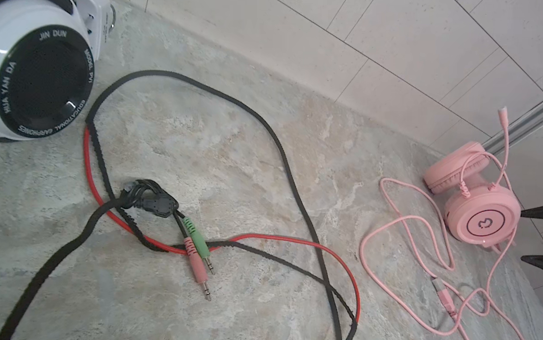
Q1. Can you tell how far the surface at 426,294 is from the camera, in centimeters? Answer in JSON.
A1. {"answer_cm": 37.6}

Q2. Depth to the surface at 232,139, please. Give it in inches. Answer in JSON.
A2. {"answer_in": 13.6}

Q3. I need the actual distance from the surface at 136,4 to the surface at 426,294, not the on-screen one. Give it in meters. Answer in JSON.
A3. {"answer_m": 0.504}

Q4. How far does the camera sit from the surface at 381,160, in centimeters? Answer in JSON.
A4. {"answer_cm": 52.0}

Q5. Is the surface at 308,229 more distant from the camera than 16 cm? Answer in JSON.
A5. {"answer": true}

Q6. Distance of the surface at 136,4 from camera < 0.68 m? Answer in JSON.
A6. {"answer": true}

